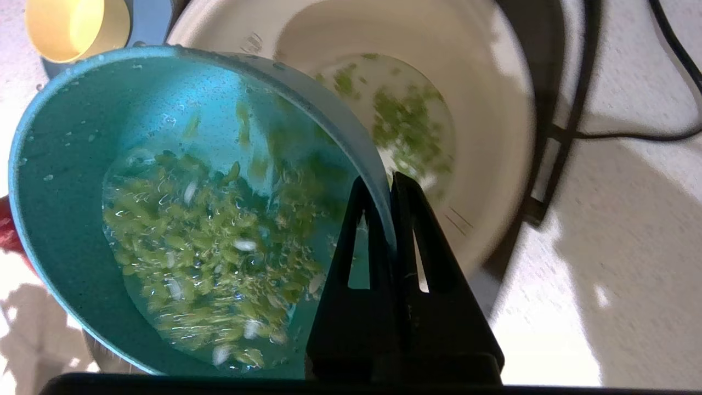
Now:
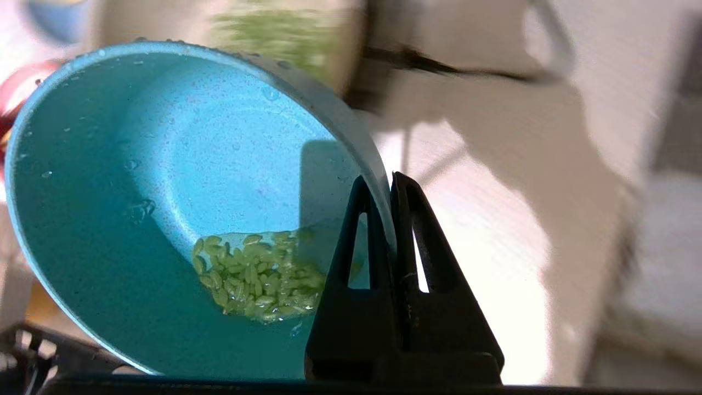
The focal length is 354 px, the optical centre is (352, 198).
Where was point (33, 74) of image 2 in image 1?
hidden
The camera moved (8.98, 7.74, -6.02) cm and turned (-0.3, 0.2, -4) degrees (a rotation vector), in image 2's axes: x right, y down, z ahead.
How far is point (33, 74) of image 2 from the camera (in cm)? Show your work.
In image 1: hidden, so can't triangulate
Depth by eye ≈ 44.1 cm
